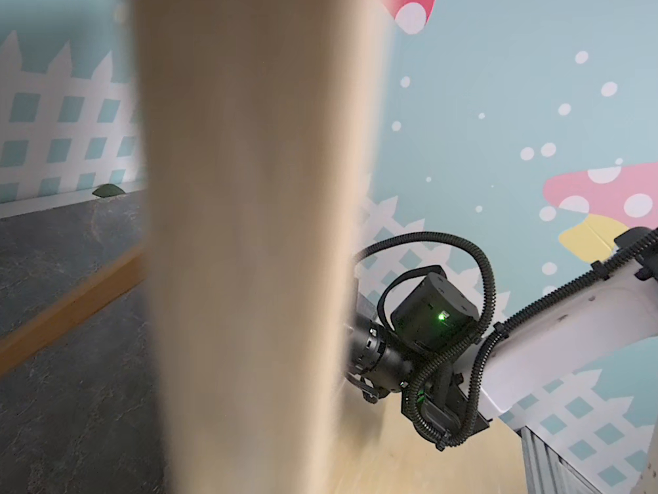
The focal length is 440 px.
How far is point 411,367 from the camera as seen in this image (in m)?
0.466

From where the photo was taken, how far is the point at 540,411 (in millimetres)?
829

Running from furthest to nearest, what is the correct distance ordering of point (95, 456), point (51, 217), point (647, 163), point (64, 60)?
point (647, 163) → point (51, 217) → point (64, 60) → point (95, 456)

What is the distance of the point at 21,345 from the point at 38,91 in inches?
10.75

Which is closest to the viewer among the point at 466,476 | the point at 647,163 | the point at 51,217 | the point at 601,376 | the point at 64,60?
the point at 64,60

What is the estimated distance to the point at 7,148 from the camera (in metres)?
0.383

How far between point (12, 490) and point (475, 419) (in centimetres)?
39.5

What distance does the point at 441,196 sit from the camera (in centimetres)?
79.2

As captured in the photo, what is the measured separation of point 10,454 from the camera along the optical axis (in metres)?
0.242

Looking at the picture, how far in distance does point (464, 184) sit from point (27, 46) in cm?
63.7

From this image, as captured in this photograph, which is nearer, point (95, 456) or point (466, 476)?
point (95, 456)

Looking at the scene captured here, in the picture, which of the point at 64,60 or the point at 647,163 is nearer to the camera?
the point at 64,60

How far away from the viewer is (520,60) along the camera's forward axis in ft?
2.381

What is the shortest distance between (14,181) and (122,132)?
149mm

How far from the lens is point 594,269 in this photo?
0.409m

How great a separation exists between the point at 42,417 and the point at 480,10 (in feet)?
2.439

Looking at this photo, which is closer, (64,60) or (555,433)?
(64,60)

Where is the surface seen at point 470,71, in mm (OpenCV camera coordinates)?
(201, -241, 744)

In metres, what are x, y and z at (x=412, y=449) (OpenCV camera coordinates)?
(0.097, 0.233, 0.547)

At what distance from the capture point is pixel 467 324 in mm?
433

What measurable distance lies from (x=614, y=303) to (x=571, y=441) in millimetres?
543

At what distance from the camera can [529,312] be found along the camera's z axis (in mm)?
427

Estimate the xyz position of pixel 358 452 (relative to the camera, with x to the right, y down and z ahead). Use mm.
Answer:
(29, 210, 476)
